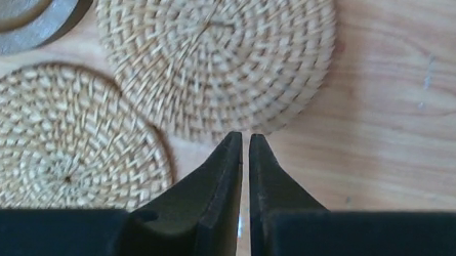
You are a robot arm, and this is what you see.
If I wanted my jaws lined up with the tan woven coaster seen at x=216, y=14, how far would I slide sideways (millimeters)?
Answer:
left by 12
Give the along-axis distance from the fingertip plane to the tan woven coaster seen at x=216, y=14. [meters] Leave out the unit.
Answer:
0.043
